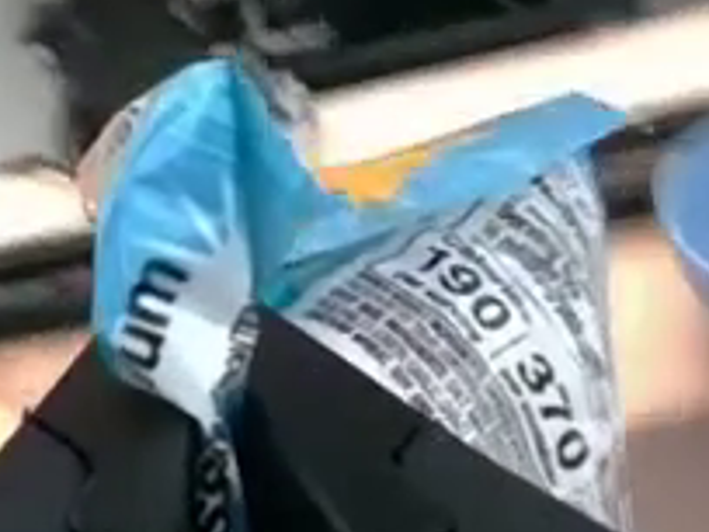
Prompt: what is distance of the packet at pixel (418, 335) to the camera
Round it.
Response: 4 in from the camera.

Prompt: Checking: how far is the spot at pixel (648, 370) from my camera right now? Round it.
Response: That's 22 in.

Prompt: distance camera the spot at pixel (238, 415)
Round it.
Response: 3 in from the camera.

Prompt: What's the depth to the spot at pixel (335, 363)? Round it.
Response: About 3 in.

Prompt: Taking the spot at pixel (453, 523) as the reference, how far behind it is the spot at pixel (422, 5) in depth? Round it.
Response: My estimate is 87 in.

